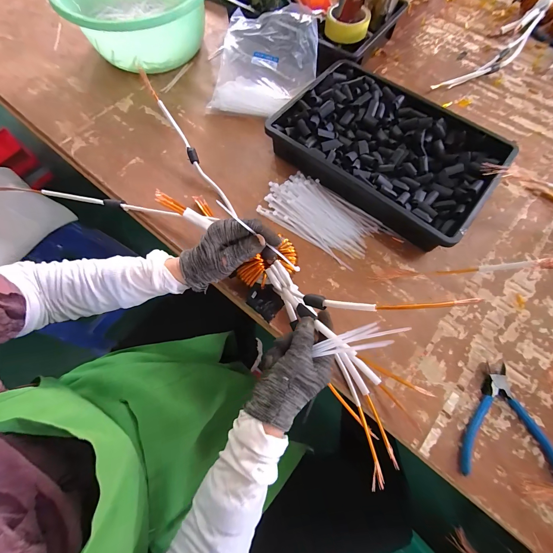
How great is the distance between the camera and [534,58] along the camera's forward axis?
616mm

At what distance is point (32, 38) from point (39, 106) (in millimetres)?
250

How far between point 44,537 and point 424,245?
0.538 meters

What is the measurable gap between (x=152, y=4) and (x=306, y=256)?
27.99 inches

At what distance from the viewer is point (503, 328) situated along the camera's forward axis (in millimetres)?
398

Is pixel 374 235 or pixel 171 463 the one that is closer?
pixel 171 463

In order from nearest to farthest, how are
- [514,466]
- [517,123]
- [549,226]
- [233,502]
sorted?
[233,502] < [514,466] < [549,226] < [517,123]

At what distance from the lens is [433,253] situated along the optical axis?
0.445 m

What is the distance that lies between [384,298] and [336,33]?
1.920 feet

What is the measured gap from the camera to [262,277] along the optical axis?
384mm

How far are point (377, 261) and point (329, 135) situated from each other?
234 millimetres

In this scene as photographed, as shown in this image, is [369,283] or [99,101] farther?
[99,101]

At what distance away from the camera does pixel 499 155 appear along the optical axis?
455 millimetres

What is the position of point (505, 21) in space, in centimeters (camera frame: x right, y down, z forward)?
(58.0, -64.4, 66.8)

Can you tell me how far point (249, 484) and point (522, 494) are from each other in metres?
0.337

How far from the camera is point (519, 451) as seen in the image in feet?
1.116

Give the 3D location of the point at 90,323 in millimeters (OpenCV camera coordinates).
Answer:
(-664, 168, 940)

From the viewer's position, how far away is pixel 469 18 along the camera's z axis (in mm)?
679

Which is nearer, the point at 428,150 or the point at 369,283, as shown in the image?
the point at 369,283

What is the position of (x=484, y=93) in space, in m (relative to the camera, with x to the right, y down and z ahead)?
(0.458, -0.404, 0.582)

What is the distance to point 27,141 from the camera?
1592mm

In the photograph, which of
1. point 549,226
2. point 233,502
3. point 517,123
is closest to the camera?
point 233,502

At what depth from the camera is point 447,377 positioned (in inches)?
14.69
